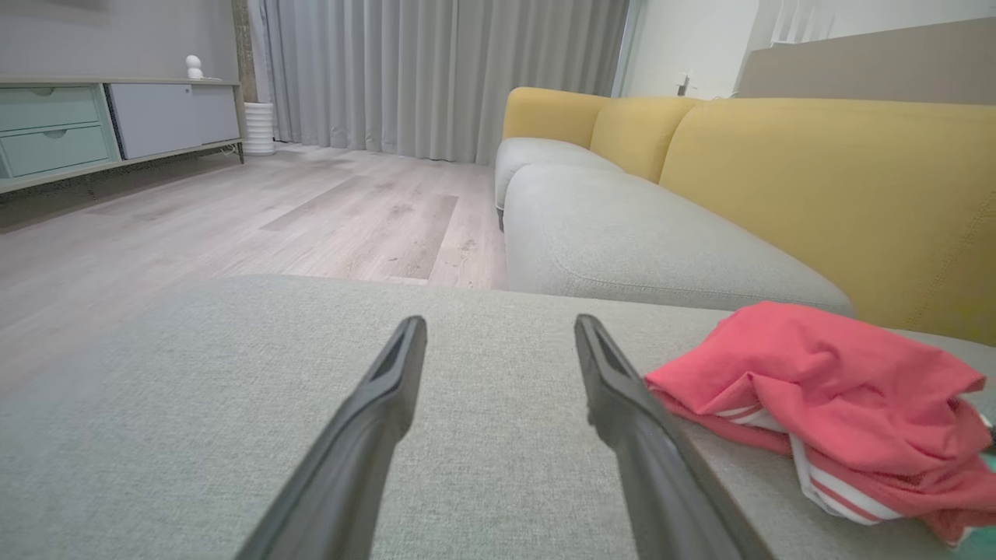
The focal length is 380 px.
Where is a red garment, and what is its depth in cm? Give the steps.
Pixel: (811, 386)
Edges: (806, 495), (863, 323)
Span in the image = sqrt((863 - 806)^2 + (495 - 323)^2) = 181 px
Real span ≈ 10.4 cm
Depth = focal length * real span / span in the image = 380 * 10.4 / 181 = 21.8 cm
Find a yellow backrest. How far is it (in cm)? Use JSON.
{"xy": [856, 180], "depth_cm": 70.7}
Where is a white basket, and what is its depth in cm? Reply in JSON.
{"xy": [257, 146], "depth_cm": 265.4}
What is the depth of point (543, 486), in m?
0.208
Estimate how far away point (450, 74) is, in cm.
310.0
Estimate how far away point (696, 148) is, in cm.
129.6
